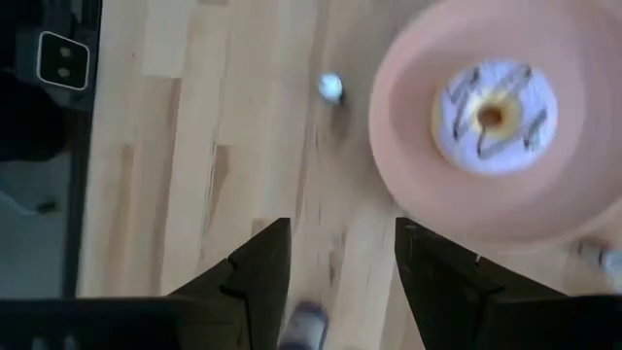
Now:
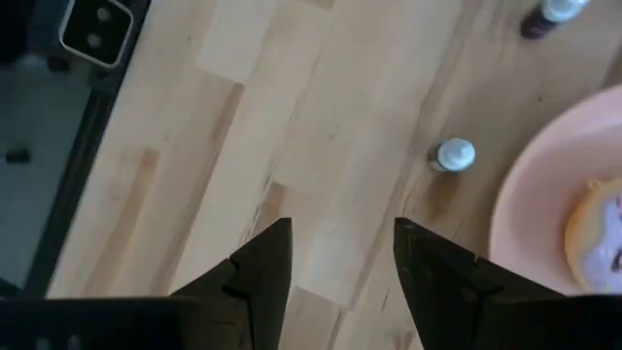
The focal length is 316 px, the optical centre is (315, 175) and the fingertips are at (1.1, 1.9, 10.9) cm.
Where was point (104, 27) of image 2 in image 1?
[69, 61]
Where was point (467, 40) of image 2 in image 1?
out of view
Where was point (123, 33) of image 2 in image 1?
[85, 61]
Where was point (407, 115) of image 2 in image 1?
[301, 68]
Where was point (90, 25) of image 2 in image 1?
[58, 62]
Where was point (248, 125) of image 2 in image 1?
[190, 108]
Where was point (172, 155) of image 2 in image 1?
[142, 144]
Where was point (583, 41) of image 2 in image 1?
out of view
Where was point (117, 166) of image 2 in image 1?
[106, 163]
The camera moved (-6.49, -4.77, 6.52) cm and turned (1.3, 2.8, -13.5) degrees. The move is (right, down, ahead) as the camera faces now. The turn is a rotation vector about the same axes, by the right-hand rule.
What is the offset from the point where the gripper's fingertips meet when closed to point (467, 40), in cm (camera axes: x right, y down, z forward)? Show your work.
In image 1: out of view, so can't triangulate
Depth: about 20.6 cm
Right of the camera = (x - centre x) * depth / focal length = (467 - 315) * 20.6 / 316 = 9.9 cm
Down from the camera = (y - centre y) * depth / focal length = (40 - 175) * 20.6 / 316 = -8.8 cm
From the fingertips = (right, down, depth) - fingertips = (9.9, -8.8, 20.6) - (1.1, 1.9, 10.9) = (8.8, -10.7, 9.7) cm
Is that point where the fingertips would close? no
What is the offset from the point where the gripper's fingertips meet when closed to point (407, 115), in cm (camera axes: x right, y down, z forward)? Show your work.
In image 1: (301, 68)
Lens distortion: small
With the camera's turn undone = (301, 68) rotated by (-1.3, -2.8, 13.5) degrees = (310, 74)
Parallax in x = 310 - 407 = -97 px
Pixels from centre = 310 - 315 = -5 px
Depth = (focal length * move right - pixels from centre * move ahead) / parallax = (316 * (-6.49) - (-5) * 6.52) / (-97) = (-2050.84 - (-32.6)) / (-97) = -2018.24 / (-97) = 20.8 cm
Right of the camera = (x - centre x) * depth / focal length = (407 - 315) * 20.8 / 316 = 6.1 cm
Down from the camera = (y - centre y) * depth / focal length = (115 - 175) * 20.8 / 316 = -3.9 cm
From the fingertips = (right, down, depth) - fingertips = (6.1, -3.9, 20.8) - (1.1, 1.9, 10.9) = (5.0, -5.8, 9.9) cm
Is that point where the fingertips would close? no
